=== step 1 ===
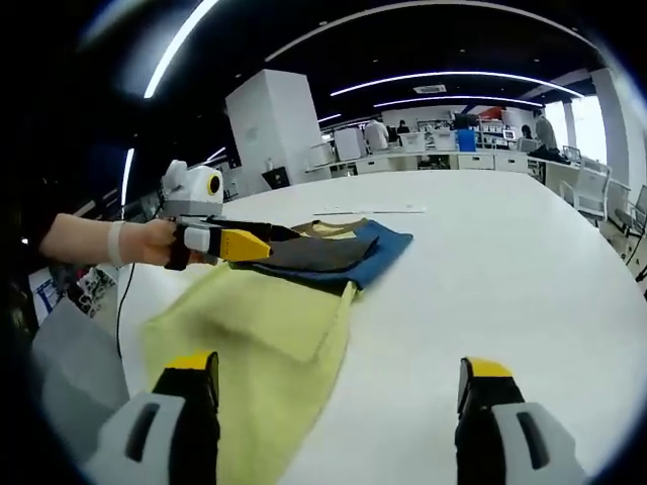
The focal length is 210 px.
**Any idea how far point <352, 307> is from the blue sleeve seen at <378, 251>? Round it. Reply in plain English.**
It comes to 11 centimetres.

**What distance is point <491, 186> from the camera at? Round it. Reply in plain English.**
About 51 centimetres from the camera.

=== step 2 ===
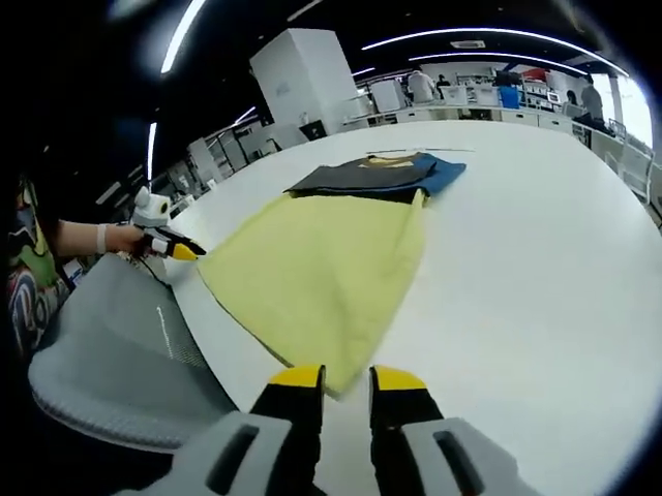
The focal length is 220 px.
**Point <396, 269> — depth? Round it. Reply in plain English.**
Around 18 centimetres.

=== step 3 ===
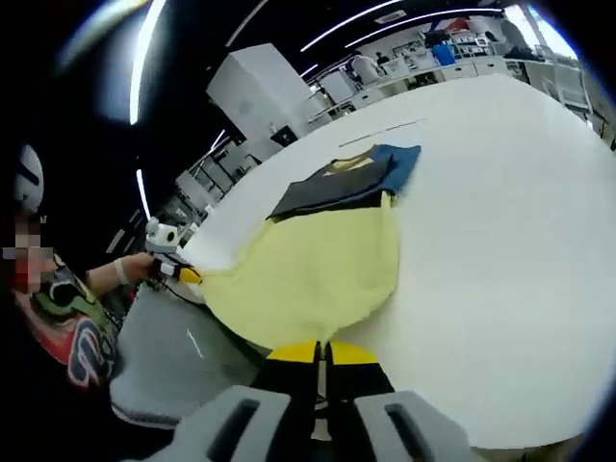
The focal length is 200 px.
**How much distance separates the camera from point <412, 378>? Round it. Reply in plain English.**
It's about 11 centimetres away.

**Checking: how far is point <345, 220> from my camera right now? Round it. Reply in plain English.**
Approximately 28 centimetres.

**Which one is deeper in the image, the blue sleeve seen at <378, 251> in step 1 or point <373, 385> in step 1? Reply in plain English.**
The blue sleeve seen at <378, 251> in step 1, by depth.

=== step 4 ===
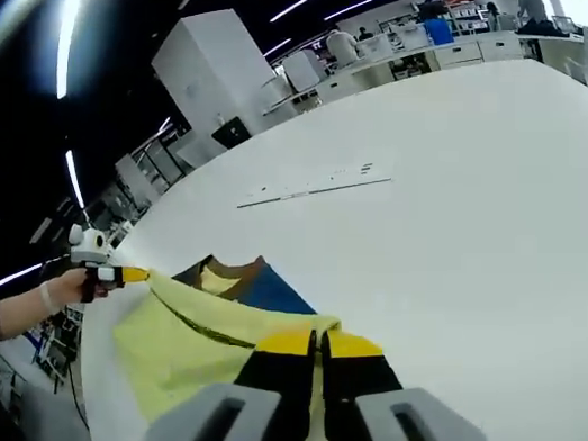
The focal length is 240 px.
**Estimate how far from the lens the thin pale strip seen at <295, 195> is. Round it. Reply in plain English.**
37 centimetres, roughly.

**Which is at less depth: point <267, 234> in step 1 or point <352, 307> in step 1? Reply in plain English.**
That would be point <352, 307> in step 1.

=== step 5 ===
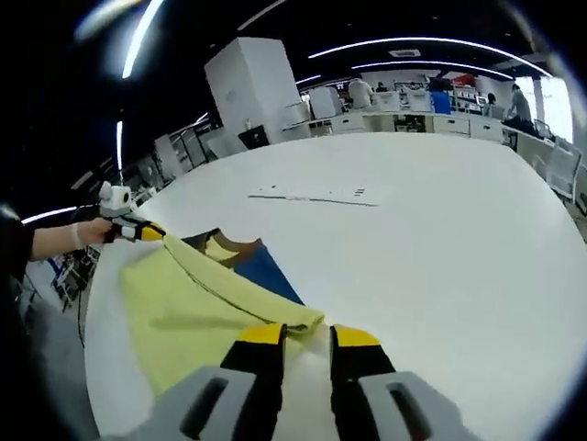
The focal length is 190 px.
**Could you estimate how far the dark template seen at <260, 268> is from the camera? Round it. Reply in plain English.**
Estimated at 21 centimetres.

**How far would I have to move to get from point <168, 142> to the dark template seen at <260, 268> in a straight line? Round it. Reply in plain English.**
626 centimetres or so.

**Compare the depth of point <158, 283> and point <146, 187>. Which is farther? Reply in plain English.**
Point <146, 187> is deeper.

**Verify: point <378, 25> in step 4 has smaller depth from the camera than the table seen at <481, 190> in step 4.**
Nope

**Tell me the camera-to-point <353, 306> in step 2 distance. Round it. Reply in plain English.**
I'd say 16 centimetres.

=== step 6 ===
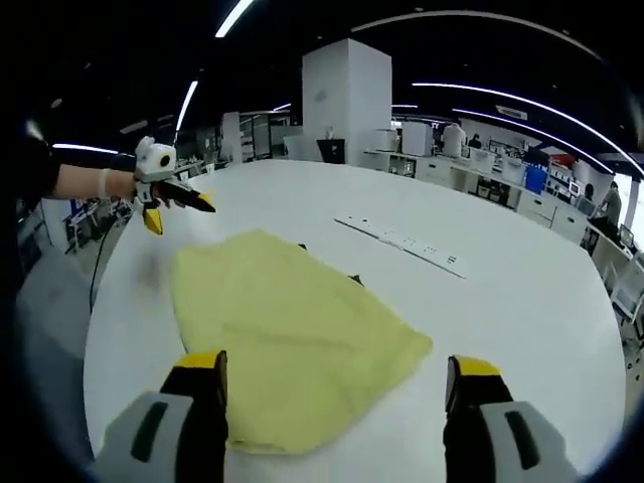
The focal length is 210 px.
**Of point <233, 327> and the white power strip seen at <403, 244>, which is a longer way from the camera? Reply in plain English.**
Farther: the white power strip seen at <403, 244>

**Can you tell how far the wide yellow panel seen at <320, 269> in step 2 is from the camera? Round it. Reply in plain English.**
About 21 centimetres.

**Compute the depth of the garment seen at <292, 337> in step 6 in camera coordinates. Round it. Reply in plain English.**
The camera is 19 centimetres from the garment seen at <292, 337> in step 6.

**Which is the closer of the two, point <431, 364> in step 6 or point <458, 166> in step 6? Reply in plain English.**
Point <431, 364> in step 6 is the nearer one.

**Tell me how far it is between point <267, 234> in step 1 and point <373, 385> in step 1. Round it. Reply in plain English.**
Roughly 21 centimetres in a straight line.

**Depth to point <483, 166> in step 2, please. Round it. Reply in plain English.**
Approximately 30 centimetres.

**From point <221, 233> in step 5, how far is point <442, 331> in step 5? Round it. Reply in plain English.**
Approximately 33 centimetres.

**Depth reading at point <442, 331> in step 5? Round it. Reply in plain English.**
About 11 centimetres.

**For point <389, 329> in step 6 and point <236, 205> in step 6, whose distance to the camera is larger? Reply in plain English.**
The more distant is point <236, 205> in step 6.

